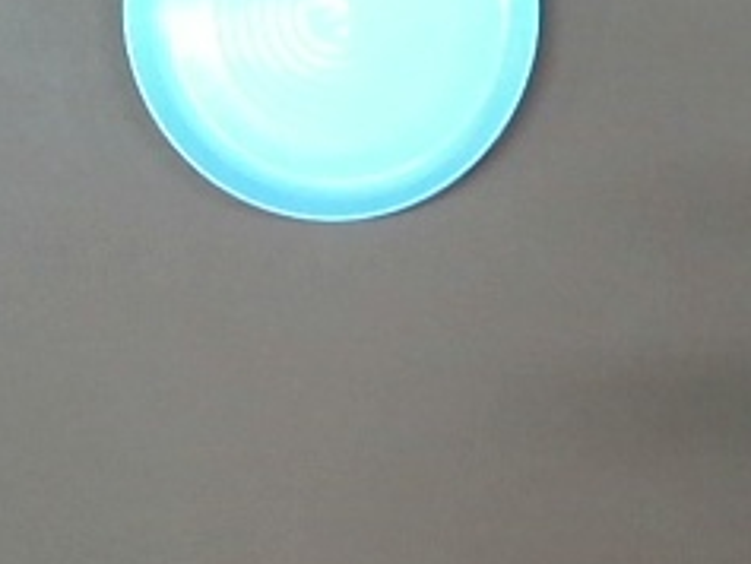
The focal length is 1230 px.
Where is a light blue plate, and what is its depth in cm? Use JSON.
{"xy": [334, 4], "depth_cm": 55.8}
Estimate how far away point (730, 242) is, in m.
0.574
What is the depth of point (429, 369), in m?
0.586
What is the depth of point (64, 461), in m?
0.598
